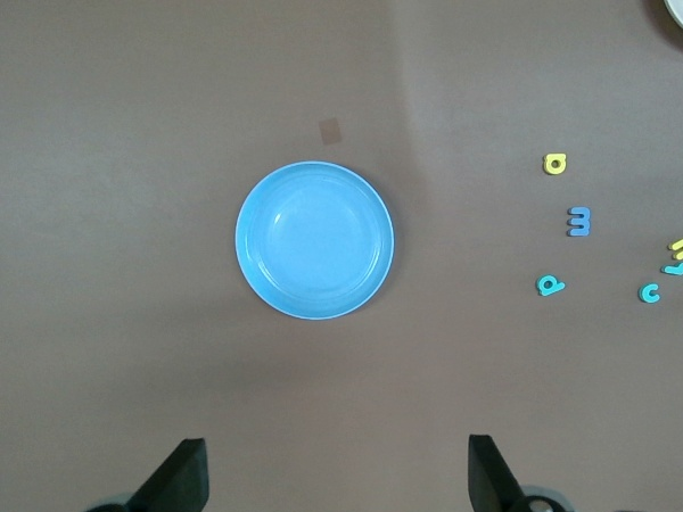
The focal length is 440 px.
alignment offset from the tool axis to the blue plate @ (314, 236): 59 mm left, 80 mm up
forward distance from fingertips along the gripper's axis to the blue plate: 412 mm
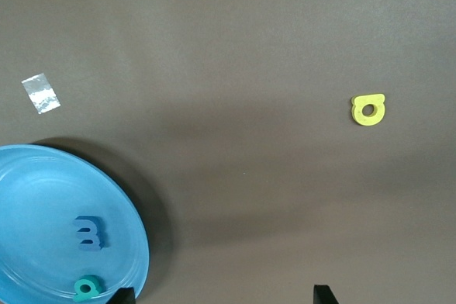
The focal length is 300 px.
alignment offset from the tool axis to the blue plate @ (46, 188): 183 mm left, 41 mm up
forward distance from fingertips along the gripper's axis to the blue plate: 130 mm
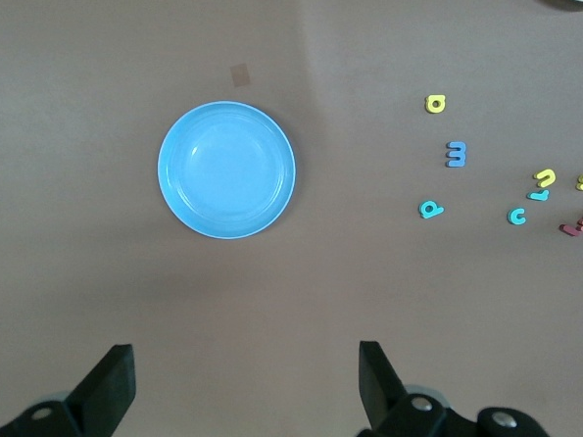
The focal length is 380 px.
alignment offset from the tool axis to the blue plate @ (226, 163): 58 mm left, 90 mm up
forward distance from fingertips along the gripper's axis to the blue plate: 407 mm
